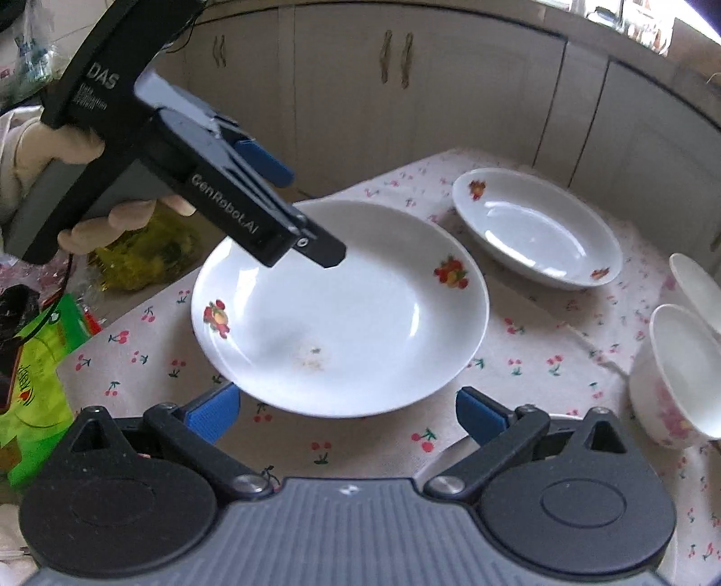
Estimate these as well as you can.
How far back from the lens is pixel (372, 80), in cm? 70.1 centimeters
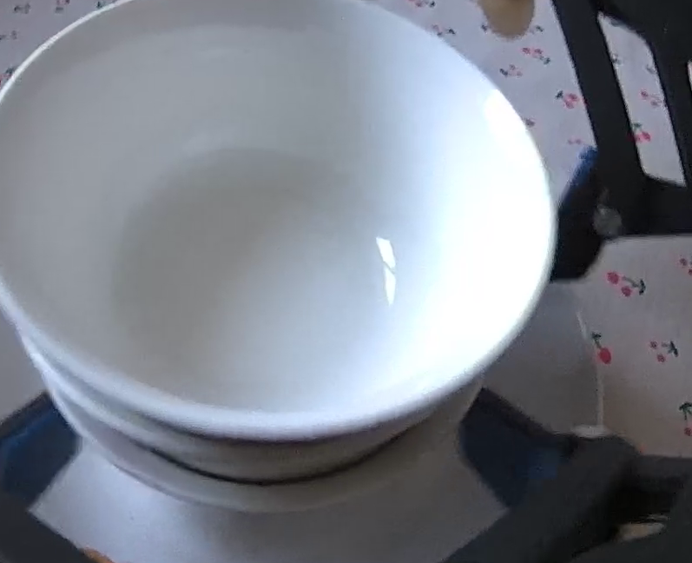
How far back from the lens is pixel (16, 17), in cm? 32.5 centimeters
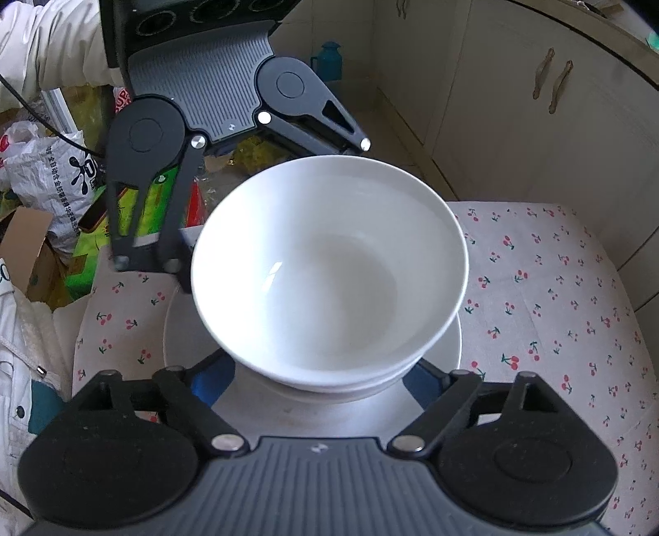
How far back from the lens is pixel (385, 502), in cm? 3.9 centimeters
